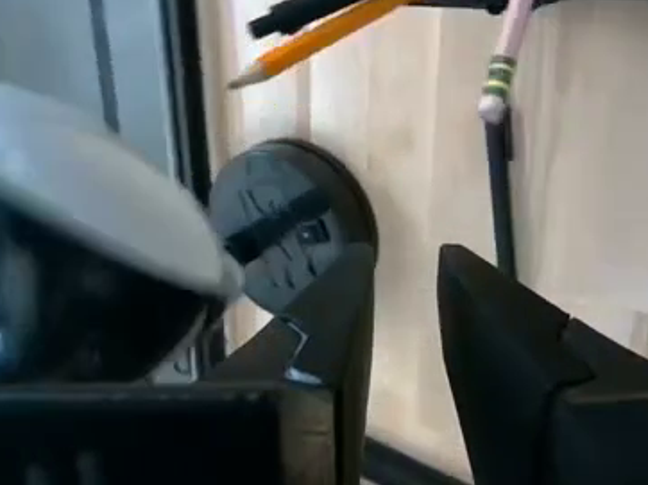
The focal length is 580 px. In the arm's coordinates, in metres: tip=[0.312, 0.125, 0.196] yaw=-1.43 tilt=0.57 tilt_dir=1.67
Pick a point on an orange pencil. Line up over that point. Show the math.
Orange pencil: at (306, 43)
Spot straight below the gripper: (625, 93)
Gap right in the image ≈ -0.075 m
Gap up in the image ≈ 0.034 m
Image right, in the arm's axes = (cos(yaw), sin(yaw)) = (cos(-1.43), sin(-1.43)) = (0.140, -0.990)
Image up, in the arm's axes = (-sin(yaw), cos(yaw)) = (0.990, 0.140)
Move = gap right × image right + gap up × image up = -0.075 × (0.140, -0.990) + 0.034 × (0.990, 0.140) = (0.023, 0.079) m
New position = tip + move = (0.312, 0.125) + (0.023, 0.079) = (0.335, 0.204) m
Distance to move = √(0.023² + 0.079²) = 0.082 m
Lined up before the move (within 0.02 m)? 0.082 ≥ 0.02, so no
